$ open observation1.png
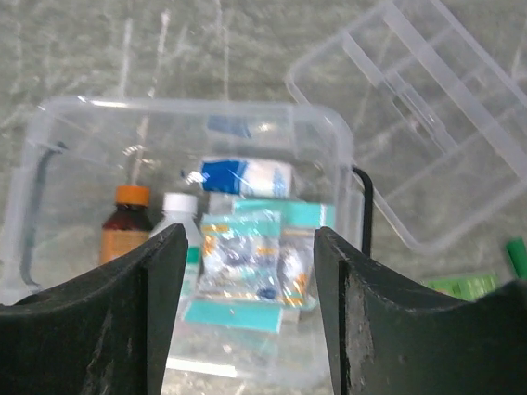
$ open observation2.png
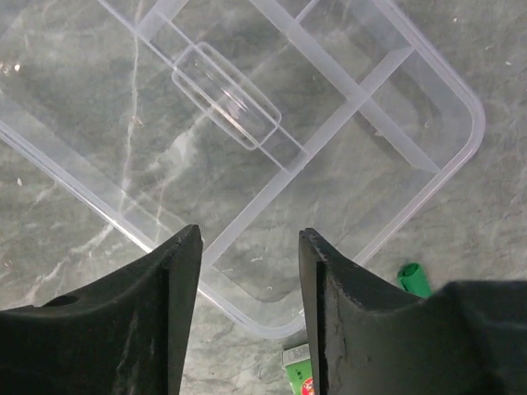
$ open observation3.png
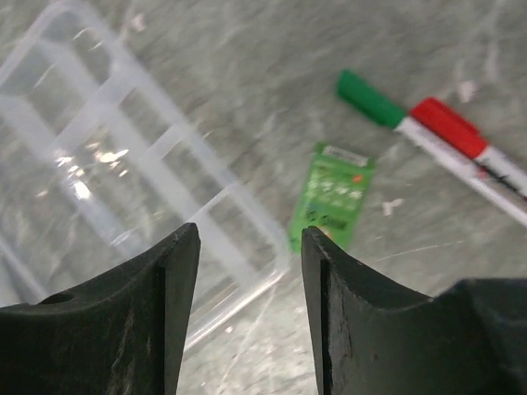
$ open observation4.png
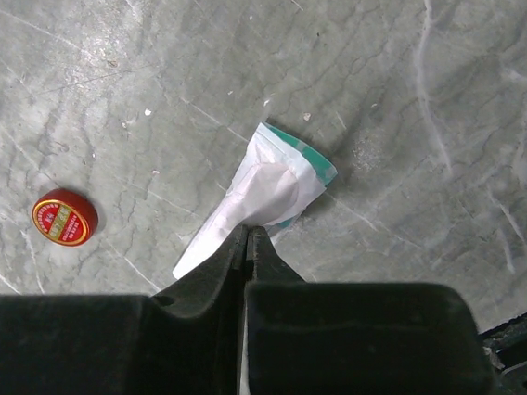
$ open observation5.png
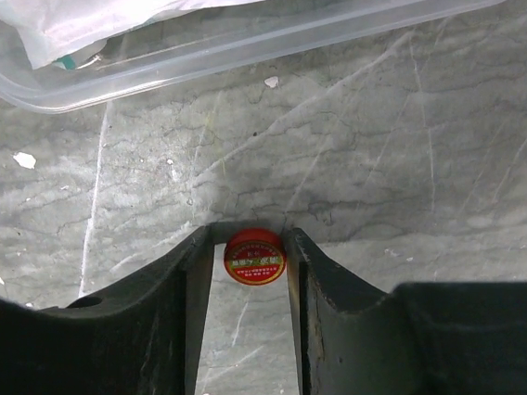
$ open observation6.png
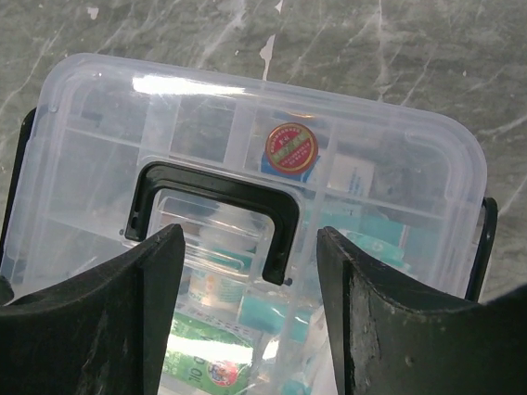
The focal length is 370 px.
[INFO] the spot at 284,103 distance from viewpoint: 0.160 m
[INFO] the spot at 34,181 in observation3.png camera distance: 0.256 m
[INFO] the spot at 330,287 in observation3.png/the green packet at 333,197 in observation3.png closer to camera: the spot at 330,287 in observation3.png
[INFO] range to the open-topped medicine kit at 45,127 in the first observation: 0.245 m
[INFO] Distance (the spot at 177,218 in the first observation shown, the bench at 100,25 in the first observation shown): 0.238 m
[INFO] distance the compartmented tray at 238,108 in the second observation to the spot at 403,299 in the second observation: 0.132 m
